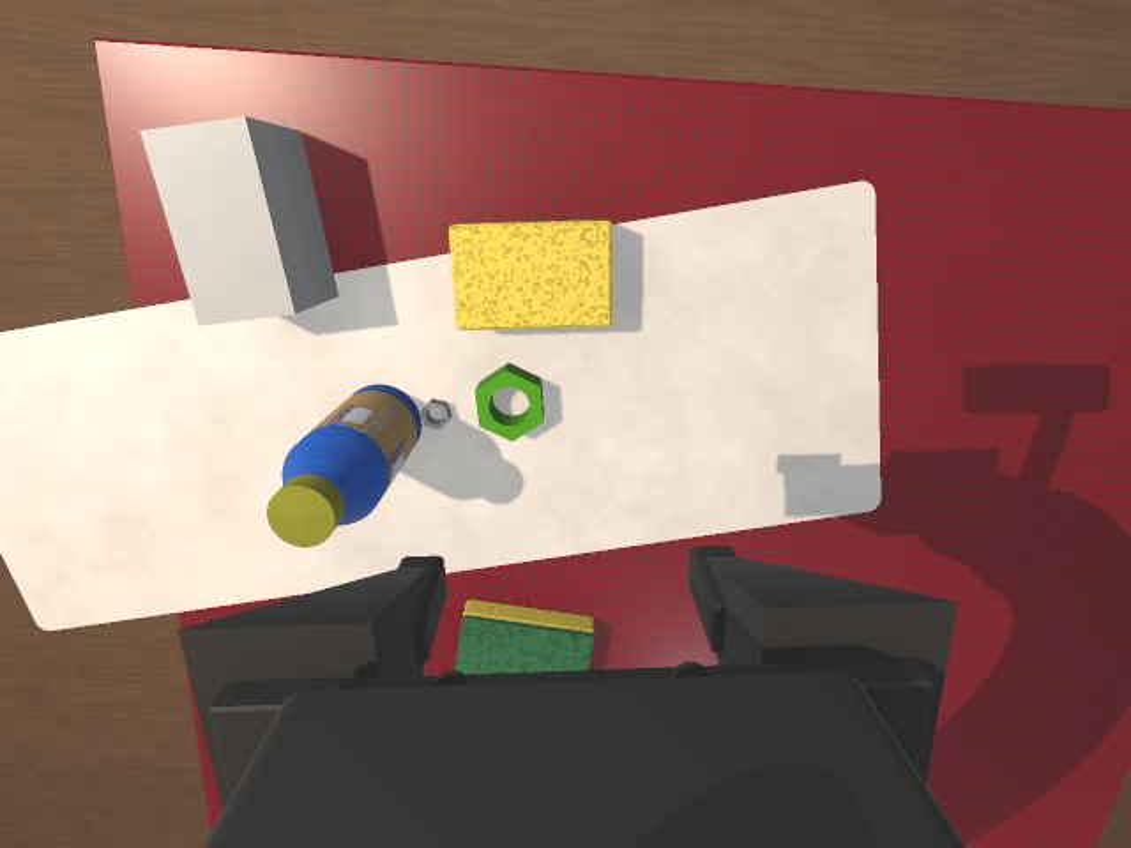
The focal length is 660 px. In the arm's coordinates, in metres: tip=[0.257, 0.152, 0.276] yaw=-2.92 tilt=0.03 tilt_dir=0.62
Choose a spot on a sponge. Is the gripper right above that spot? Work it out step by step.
Sponge: at (532, 274)
Spot straight below the gripper: (569, 337)
Offset right in the picture ≈ -0.018 m
Offset up in the picture ≈ 0.041 m
Picture right, in the arm's axes = (cos(yaw), sin(yaw)) = (cos(-2.92), sin(-2.92)) = (-0.976, -0.220)
Picture up, in the arm's axes = (-sin(yaw), cos(yaw)) = (0.220, -0.976)
Move = offset right · picture right + offset up · picture up = -0.018 · (-0.976, -0.220) + 0.041 · (0.220, -0.976) = (0.027, -0.036) m
Target = tip + move = (0.257, 0.152) + (0.027, -0.036) = (0.284, 0.116) m
Length of the move = √(0.027² + (-0.036)²) = 0.045 m
Lined up (within 0.02 m)? 0.045 ≥ 0.02, so no
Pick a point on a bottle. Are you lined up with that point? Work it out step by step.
Bottle: at (343, 465)
Spot straight below the gripper: (569, 337)
Offset right in the picture ≈ -0.108 m
Offset up in the picture ≈ -0.036 m
Picture right, in the arm's axes = (cos(yaw), sin(yaw)) = (cos(-2.92), sin(-2.92)) = (-0.976, -0.220)
Picture up, in the arm's axes = (-sin(yaw), cos(yaw)) = (0.220, -0.976)
Move = offset right · picture right + offset up · picture up = -0.108 · (-0.976, -0.220) + (-0.036) · (0.220, -0.976) = (0.097, 0.059) m
Target = tip + move = (0.257, 0.152) + (0.097, 0.059) = (0.354, 0.211) m
Length of the move = √(0.097² + 0.059²) = 0.114 m
Lined up (within 0.02 m)? 0.114 ≥ 0.02, so no
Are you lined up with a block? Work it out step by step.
Block: at (242, 218)
Spot straight below the gripper: (569, 337)
Offset right in the picture ≈ -0.153 m
Offset up in the picture ≈ 0.076 m
Picture right, in the arm's axes = (cos(yaw), sin(yaw)) = (cos(-2.92), sin(-2.92)) = (-0.976, -0.220)
Picture up, in the arm's axes = (-sin(yaw), cos(yaw)) = (0.220, -0.976)
Move = offset right · picture right + offset up · picture up = -0.153 · (-0.976, -0.220) + 0.076 · (0.220, -0.976) = (0.166, -0.041) m
Target = tip + move = (0.257, 0.152) + (0.166, -0.041) = (0.423, 0.111) m
Length of the move = √(0.166² + (-0.041)²) = 0.171 m
Lined up (within 0.02 m)? 0.171 ≥ 0.02, so no
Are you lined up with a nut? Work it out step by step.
Nut: at (500, 419)
Spot straight below the gripper: (569, 337)
Offset right in the picture ≈ -0.043 m
Offset up in the picture ≈ -0.047 m
Picture right, in the arm's axes = (cos(yaw), sin(yaw)) = (cos(-2.92), sin(-2.92)) = (-0.976, -0.220)
Picture up, in the arm's axes = (-sin(yaw), cos(yaw)) = (0.220, -0.976)
Move = offset right · picture right + offset up · picture up = -0.043 · (-0.976, -0.220) + (-0.047) · (0.220, -0.976) = (0.032, 0.055) m
Target = tip + move = (0.257, 0.152) + (0.032, 0.055) = (0.289, 0.207) m
Length of the move = √(0.032² + 0.055²) = 0.064 m
Lined up (within 0.02 m)? 0.064 ≥ 0.02, so no
